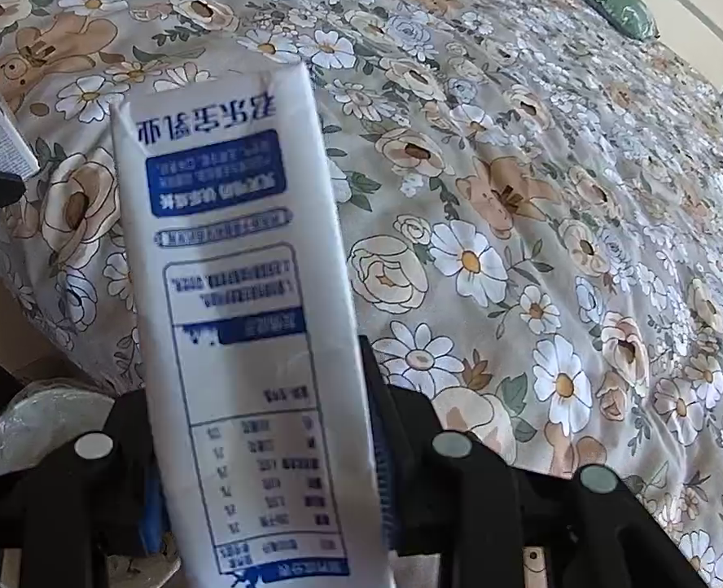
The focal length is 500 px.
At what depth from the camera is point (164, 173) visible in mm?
76

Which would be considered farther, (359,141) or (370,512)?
(359,141)

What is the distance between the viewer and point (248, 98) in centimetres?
7.9

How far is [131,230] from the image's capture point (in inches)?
2.96

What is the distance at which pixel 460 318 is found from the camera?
37.1 cm

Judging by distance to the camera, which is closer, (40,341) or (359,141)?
(359,141)

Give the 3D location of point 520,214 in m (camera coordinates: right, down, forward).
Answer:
(0.165, -0.077, 0.493)

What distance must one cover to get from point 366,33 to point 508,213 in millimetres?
315

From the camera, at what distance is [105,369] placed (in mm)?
371

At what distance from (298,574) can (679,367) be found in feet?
1.875

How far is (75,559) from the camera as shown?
0.050 m

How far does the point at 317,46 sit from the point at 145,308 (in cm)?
54.1

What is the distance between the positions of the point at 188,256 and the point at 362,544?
0.055 metres

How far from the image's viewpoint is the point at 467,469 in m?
0.075

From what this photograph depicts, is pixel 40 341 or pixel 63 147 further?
pixel 40 341

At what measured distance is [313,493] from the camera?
75 millimetres

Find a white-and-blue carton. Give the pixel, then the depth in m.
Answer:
[256, 372], 0.076 m

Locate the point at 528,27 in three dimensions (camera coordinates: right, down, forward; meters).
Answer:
(0.395, -0.568, 0.957)
